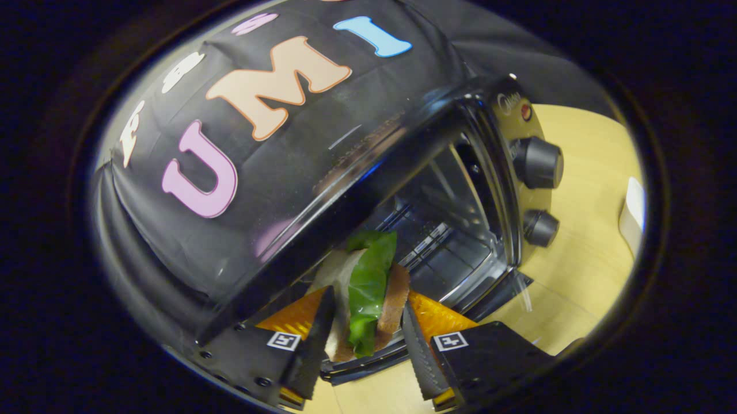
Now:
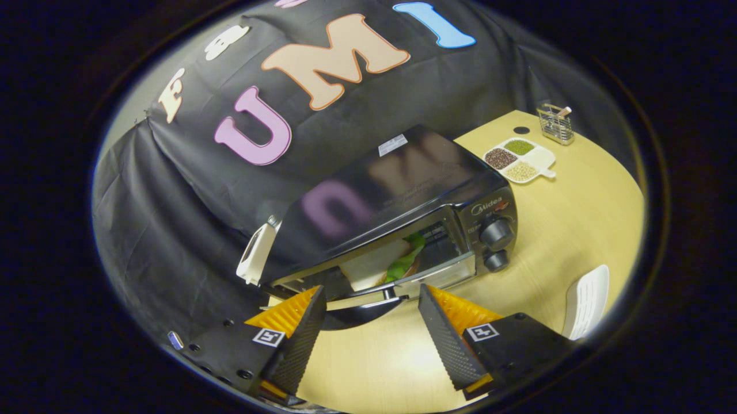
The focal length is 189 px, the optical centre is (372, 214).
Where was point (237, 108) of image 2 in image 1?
[181, 148]
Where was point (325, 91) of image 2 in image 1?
[267, 117]
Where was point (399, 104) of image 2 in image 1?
[347, 123]
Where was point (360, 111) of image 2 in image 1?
[307, 137]
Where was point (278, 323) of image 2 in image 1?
on the gripper
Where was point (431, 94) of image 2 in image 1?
[378, 107]
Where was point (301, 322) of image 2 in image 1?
on the gripper
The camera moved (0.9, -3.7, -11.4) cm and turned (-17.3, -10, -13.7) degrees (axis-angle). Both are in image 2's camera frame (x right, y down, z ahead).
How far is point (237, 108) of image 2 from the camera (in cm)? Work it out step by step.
In image 1: (181, 148)
Lens distortion: too large to triangulate
Estimated depth ≈ 40.9 cm
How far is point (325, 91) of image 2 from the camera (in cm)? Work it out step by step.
In image 1: (267, 117)
Lens distortion: too large to triangulate
Estimated depth ≈ 42.0 cm
